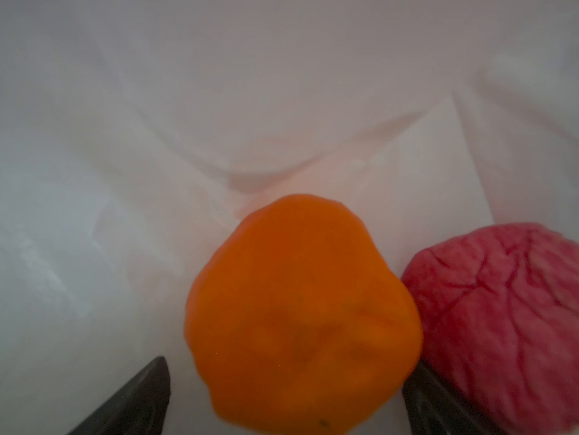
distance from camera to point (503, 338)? About 7cm.
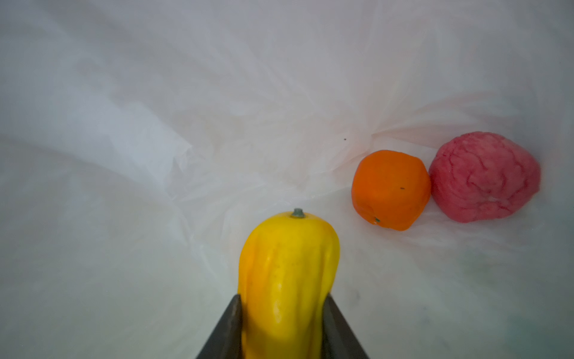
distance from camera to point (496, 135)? About 16cm.
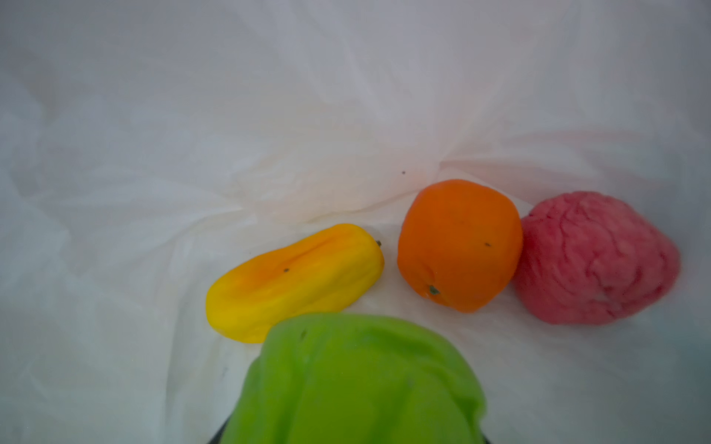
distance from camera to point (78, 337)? About 21cm.
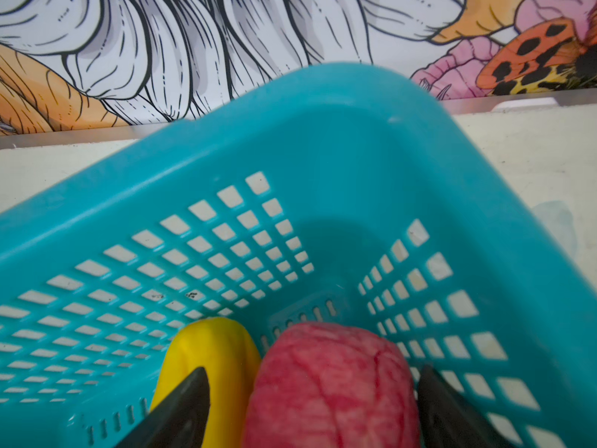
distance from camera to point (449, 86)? About 20cm.
